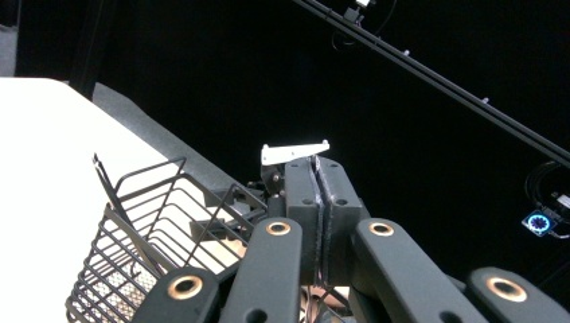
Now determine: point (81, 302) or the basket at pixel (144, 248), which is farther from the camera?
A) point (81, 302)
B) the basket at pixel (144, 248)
A
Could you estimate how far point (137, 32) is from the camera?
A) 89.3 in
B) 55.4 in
B
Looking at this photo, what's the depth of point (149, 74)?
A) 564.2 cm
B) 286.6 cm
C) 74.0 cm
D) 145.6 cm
D
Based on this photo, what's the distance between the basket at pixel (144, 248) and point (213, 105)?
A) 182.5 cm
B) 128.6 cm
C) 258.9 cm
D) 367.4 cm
B
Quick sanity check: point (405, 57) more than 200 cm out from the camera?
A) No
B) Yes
A
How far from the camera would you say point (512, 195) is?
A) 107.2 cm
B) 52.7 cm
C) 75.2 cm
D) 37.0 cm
A
